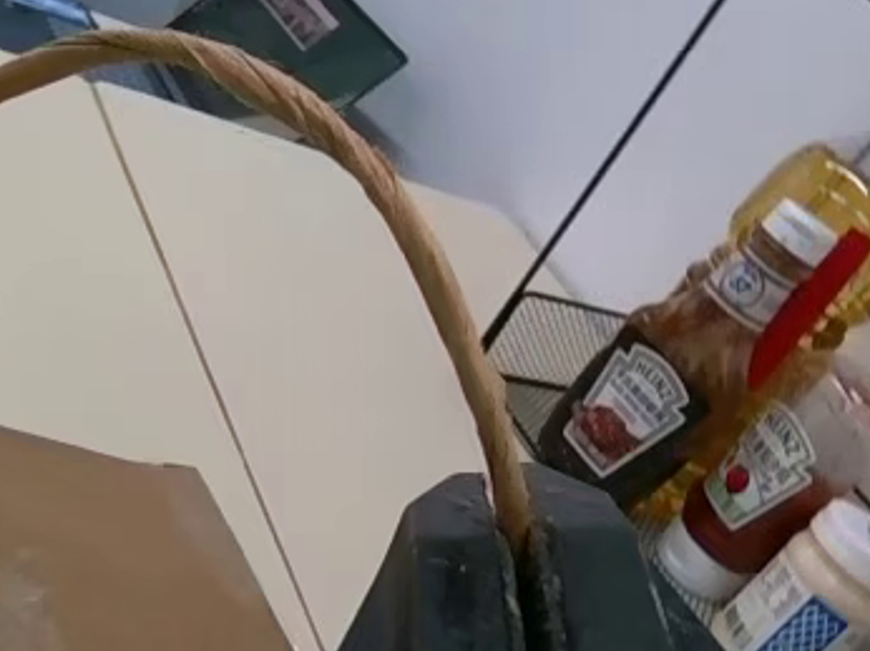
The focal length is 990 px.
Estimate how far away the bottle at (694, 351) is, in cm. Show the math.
True size ≈ 7.0 cm
Edge pixels: (642, 306), (745, 394)
Size in the image = √((745 − 642)² + (394 − 306)²) = 135 px
Distance = focal length × true size / size in the image = 990 × 7.0 / 135 = 51.3 cm
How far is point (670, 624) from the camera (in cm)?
7.1
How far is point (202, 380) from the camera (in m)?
0.464
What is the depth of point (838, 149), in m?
0.508
